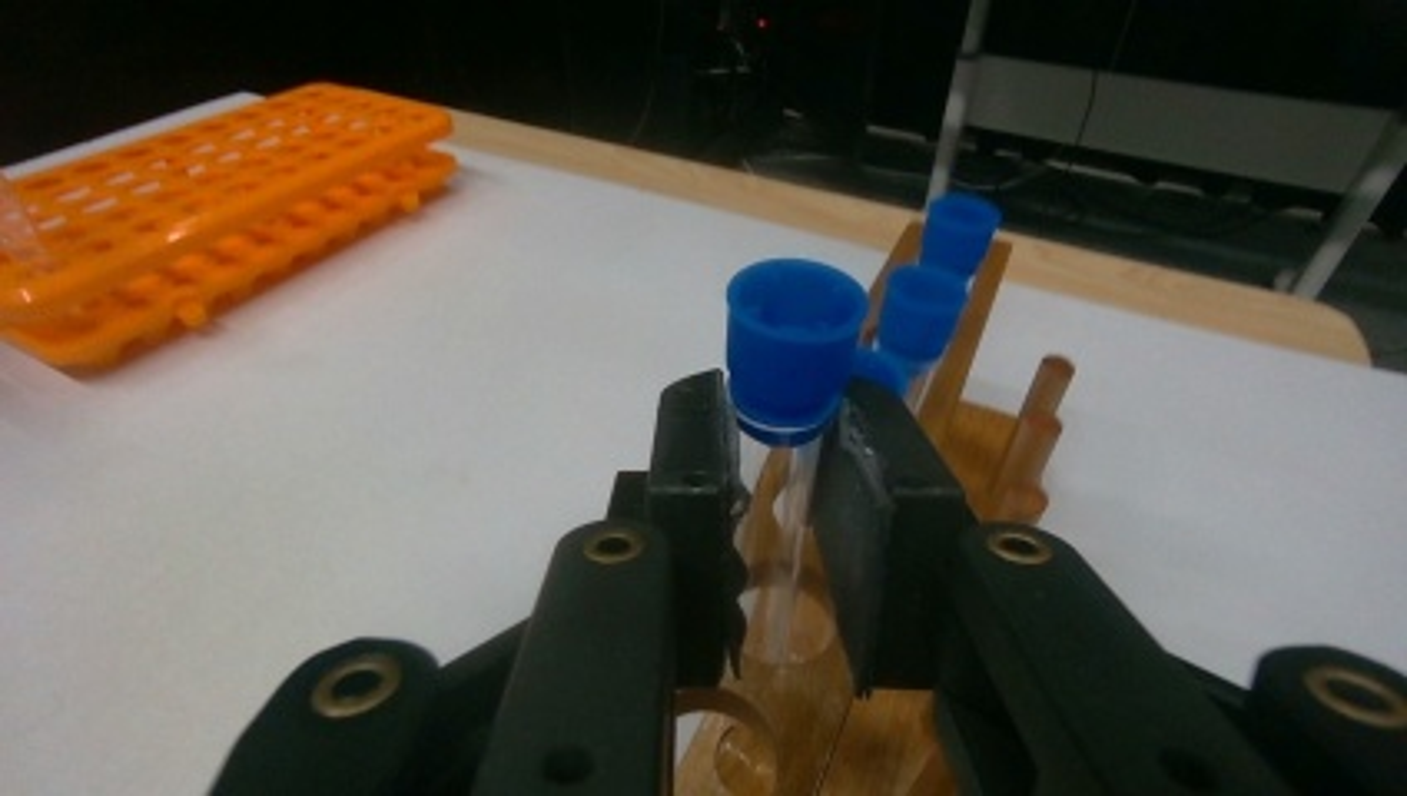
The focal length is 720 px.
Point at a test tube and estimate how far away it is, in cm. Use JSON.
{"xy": [924, 290], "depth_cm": 14.1}
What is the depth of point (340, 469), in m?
0.276
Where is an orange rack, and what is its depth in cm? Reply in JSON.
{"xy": [177, 220], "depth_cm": 32.9}
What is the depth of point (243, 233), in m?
0.363
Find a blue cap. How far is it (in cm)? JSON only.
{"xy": [798, 306], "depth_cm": 8.5}
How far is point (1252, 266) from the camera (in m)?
1.592
